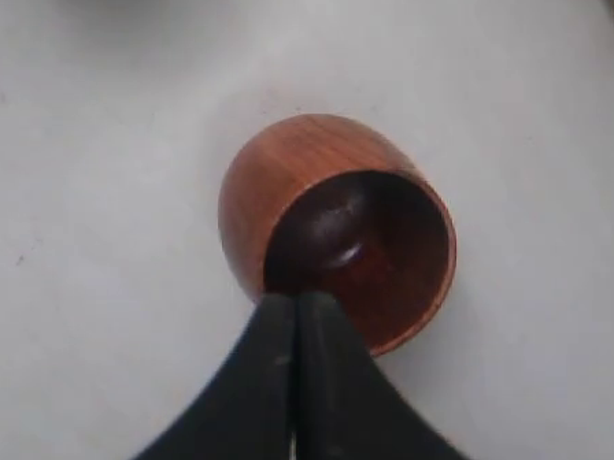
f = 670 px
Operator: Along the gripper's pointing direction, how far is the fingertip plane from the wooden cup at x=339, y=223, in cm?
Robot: About 14.0 cm, forward only.
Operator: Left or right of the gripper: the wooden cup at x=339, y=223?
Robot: Looks like right.
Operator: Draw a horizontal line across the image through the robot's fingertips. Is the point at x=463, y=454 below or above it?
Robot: In the image, the point at x=463, y=454 is below the robot's fingertips.
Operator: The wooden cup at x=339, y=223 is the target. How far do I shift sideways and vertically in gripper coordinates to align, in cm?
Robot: It's 1.7 cm to the right and 4.5 cm down in the gripper's frame.
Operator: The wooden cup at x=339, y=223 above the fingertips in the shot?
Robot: Yes.
